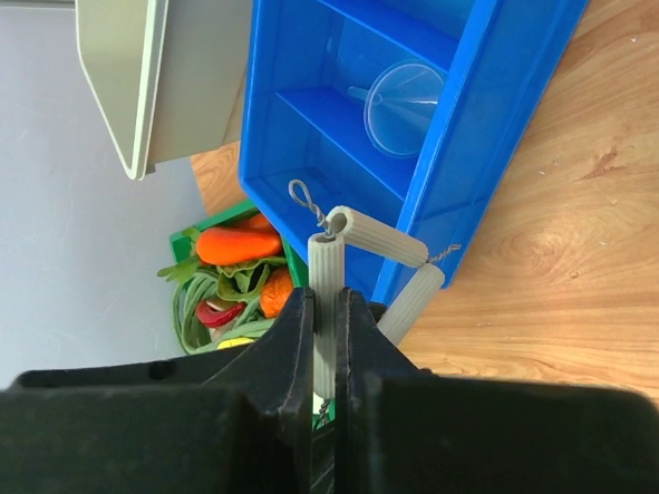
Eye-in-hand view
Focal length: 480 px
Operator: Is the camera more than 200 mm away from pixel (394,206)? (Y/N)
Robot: Y
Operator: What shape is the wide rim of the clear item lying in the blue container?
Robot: Round
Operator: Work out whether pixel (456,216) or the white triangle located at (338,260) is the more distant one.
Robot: pixel (456,216)
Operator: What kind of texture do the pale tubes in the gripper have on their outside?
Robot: Lengthwise ridges
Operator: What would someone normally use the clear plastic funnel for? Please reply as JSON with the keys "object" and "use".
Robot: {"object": "funnel", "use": "pouring liquids or powders into narrow openings"}
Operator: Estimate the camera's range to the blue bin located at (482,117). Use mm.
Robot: 259
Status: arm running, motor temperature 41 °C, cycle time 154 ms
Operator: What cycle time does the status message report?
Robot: 154 ms
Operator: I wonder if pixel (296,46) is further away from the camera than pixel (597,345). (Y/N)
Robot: Y
